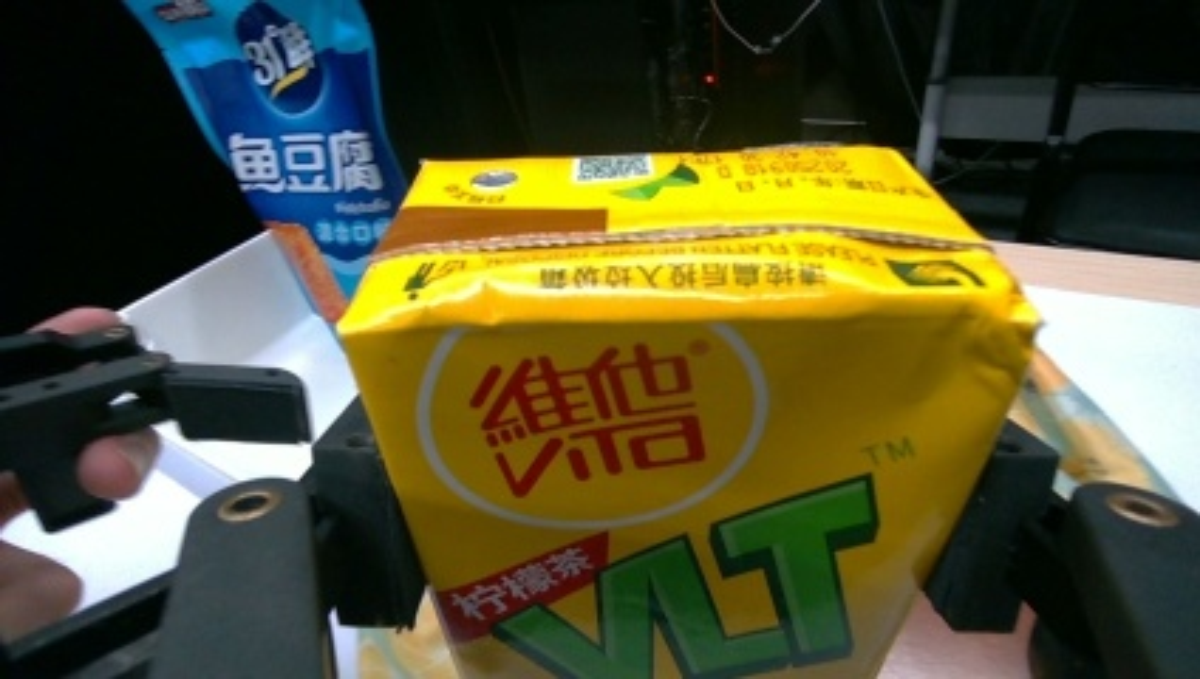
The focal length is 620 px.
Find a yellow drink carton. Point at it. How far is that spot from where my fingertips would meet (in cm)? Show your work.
Where the fingertips would meet: pixel (647, 374), depth ~ 11.2 cm
Yellow drink carton: pixel (689, 349), depth ~ 5.3 cm
Forward = object depth - fingertip depth = 5.3 - 11.2 = -5.9 cm
Right of the fingertips ~ -0.1 cm
Down from the fingertips ~ -0.6 cm
Straight-line distance = sqrt(forward**2 + right**2 + down**2) = sqrt((-5.9)**2 + (-0.1)**2 + (-0.6)**2) = 5.9 cm
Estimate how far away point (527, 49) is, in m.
1.514
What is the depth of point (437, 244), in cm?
6.0
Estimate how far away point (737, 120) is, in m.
2.014
